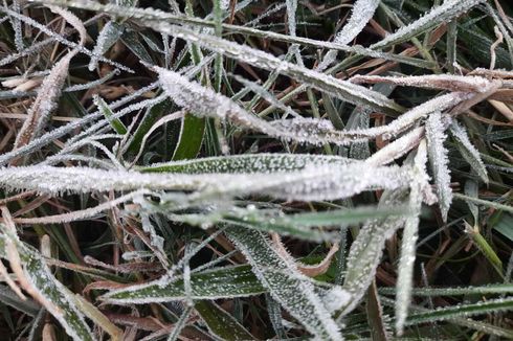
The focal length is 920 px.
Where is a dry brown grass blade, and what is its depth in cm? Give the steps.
Location: (48, 88)
Edge pixels: (15, 163), (75, 17)
Apparent size = sqrt((75 - 15)^2 + (163 - 17)^2) = 158 px
Physical size ≈ 4.7 cm
Distance = focal length * physical size / apparent size = 920 * 4.7 / 158 = 27.4 cm
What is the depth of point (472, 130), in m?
0.27
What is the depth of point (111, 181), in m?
0.23
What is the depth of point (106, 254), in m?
0.28
